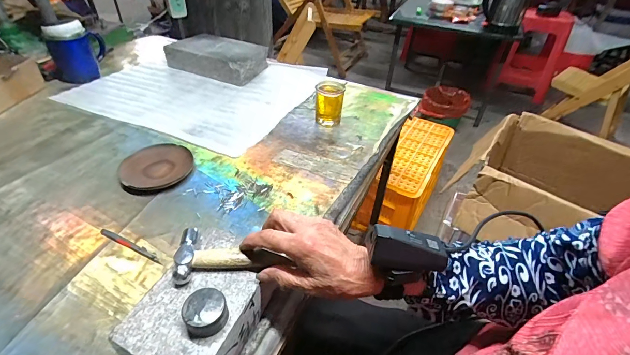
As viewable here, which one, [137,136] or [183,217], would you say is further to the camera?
[137,136]

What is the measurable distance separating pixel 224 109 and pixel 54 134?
12.71 inches

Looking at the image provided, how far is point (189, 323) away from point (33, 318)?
0.710ft

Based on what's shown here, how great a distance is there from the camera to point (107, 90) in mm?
763

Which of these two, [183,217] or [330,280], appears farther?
[183,217]

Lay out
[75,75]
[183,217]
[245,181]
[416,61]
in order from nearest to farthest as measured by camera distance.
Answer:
[183,217] → [245,181] → [75,75] → [416,61]

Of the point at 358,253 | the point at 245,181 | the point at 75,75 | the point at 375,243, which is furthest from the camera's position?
the point at 75,75

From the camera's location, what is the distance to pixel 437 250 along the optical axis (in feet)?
0.952

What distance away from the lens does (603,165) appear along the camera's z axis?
1.920 ft

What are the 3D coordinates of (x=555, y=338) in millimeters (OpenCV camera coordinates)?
(152, 101, 205)

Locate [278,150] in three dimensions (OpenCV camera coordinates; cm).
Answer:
(-7.1, -5.2, 62.1)

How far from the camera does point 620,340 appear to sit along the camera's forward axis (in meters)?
0.172

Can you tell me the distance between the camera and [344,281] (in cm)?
30.1

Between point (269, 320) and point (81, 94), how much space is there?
0.715 metres

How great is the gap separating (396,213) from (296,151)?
0.585 meters

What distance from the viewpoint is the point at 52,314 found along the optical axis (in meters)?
0.360

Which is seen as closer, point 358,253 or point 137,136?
point 358,253

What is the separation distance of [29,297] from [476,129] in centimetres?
195.4

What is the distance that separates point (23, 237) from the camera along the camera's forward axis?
17.06 inches

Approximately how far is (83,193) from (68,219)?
0.063 meters

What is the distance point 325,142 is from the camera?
0.644 meters

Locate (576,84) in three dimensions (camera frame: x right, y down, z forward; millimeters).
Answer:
(1306, -464, 1620)

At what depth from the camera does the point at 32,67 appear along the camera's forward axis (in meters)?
0.731
